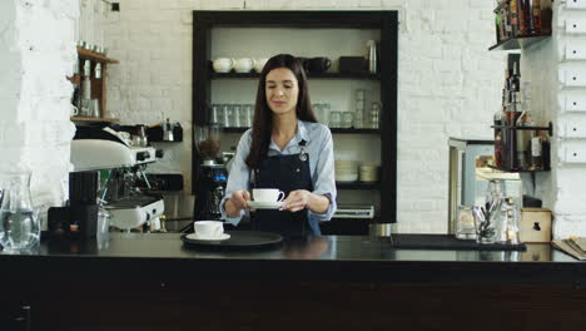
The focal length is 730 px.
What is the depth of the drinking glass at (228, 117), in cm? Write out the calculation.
Edges: (227, 104), (228, 127)
Actual size ≈ 17.3 cm
Size in pixels = √((228 − 227)² + (127 − 104)²) = 23 px
Distance = focal length × actual size ÷ size in pixels = 730 × 17.3 ÷ 23 = 549.1 cm
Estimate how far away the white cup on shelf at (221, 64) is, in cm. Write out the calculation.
Edges: (211, 65), (232, 65)
Actual size ≈ 15.7 cm
Size in pixels = 232 − 211 = 21 px
Distance = focal length × actual size ÷ size in pixels = 730 × 15.7 ÷ 21 = 545.8 cm
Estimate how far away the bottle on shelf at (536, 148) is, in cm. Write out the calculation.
Edges: (536, 131), (537, 170)
Actual size ≈ 14.1 cm
Size in pixels = √((537 − 536)² + (170 − 131)²) = 39 px
Distance = focal length × actual size ÷ size in pixels = 730 × 14.1 ÷ 39 = 263.9 cm
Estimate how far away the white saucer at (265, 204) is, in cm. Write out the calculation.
Edges: (247, 204), (282, 206)
Actual size ≈ 11.2 cm
Size in pixels = √((282 − 247)² + (206 − 204)²) = 35 px
Distance = focal length × actual size ÷ size in pixels = 730 × 11.2 ÷ 35 = 233.6 cm
